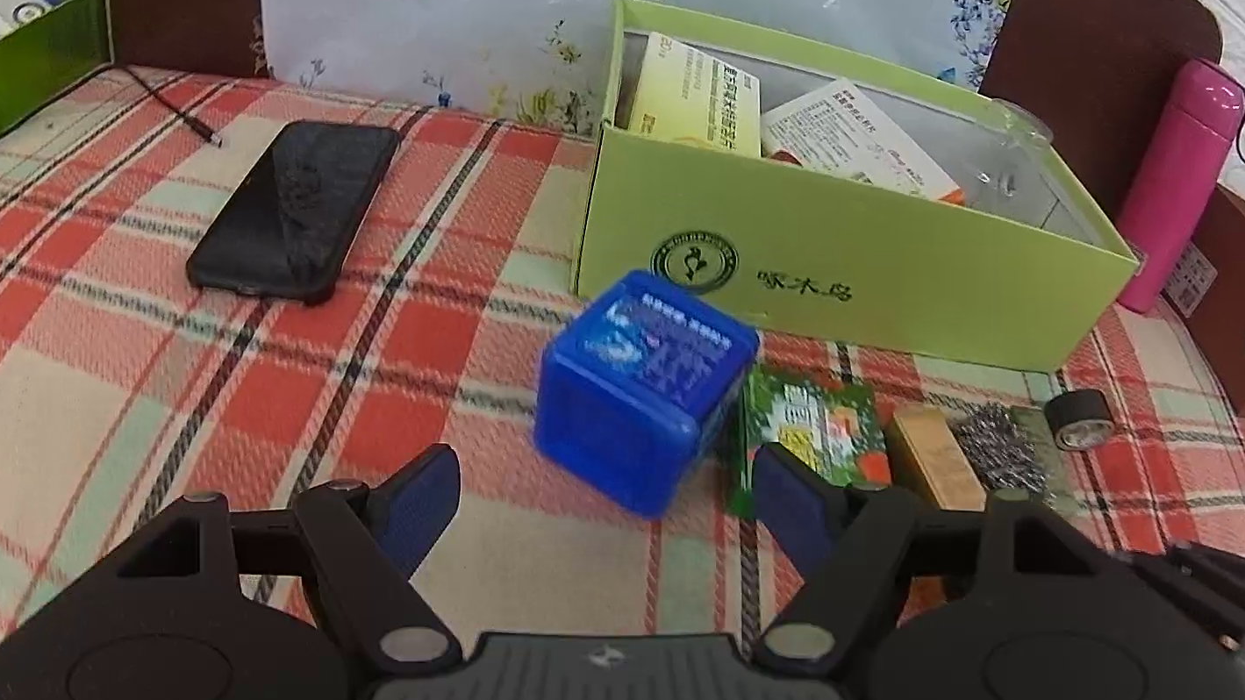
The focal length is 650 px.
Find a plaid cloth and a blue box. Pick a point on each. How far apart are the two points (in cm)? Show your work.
Plaid cloth: pixel (80, 389), depth ≈ 19.6 cm
Blue box: pixel (640, 381), depth ≈ 18.9 cm
Offset in the image plane ≈ 22.0 cm
Depth offset = 19.6 − 18.9 = 0.7 cm
Total distance = √(offset in the image plane² + depth offset²) = √(22.0² + 0.7²) = 22.0 cm
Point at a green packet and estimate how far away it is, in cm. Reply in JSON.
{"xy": [831, 428], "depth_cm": 23.4}
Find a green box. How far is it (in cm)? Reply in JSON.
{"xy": [782, 246], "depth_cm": 25.7}
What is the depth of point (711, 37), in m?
0.35
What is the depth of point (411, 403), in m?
0.23
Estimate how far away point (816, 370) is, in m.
0.28
